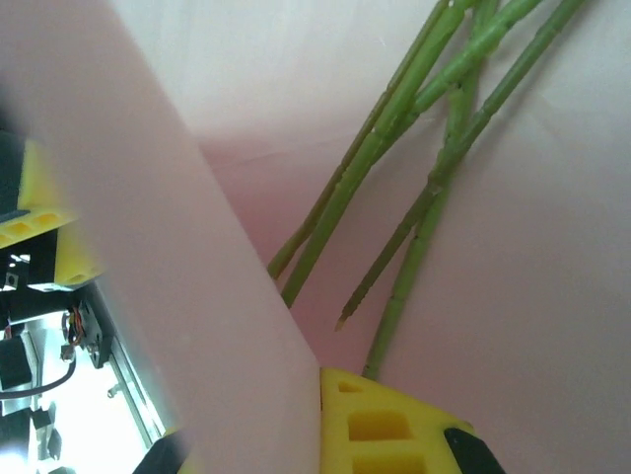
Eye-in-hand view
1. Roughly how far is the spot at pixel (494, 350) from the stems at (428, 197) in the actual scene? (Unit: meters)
Straight-line distance, the spot at pixel (494, 350) to the stems at (428, 197): 0.049 m.
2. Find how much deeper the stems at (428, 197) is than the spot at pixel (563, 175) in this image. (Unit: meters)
Subtracting the depth of the spot at pixel (563, 175) from that of the stems at (428, 197) gives 0.028 m.
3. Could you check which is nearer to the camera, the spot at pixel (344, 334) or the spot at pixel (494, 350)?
Of the spot at pixel (344, 334) and the spot at pixel (494, 350), the shallower in depth is the spot at pixel (494, 350).
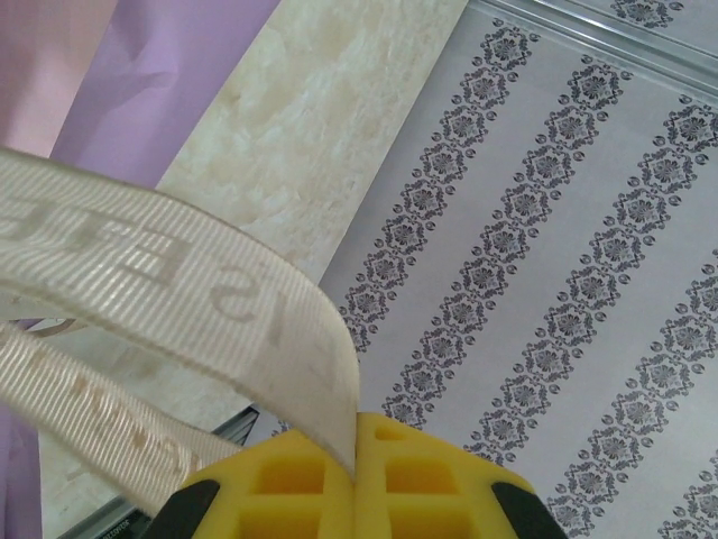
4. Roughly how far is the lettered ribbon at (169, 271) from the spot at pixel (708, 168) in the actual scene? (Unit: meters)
Straight-line distance, the lettered ribbon at (169, 271) to the spot at pixel (708, 168): 0.716 m.
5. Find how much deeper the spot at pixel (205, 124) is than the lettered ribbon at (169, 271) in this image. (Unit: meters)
Subtracting the depth of the lettered ribbon at (169, 271) from that of the spot at pixel (205, 124) gives 0.190 m.
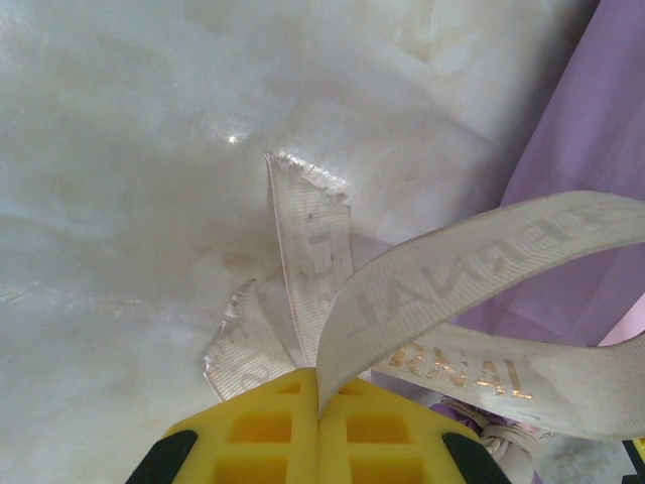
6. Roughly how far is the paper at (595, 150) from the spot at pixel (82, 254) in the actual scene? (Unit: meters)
Straight-line distance, the paper at (595, 150) to the spot at pixel (82, 254): 0.141 m.
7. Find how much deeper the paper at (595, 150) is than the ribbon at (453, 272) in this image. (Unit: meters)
Subtracting the depth of the ribbon at (453, 272) from that of the paper at (595, 150) gives 0.040 m.
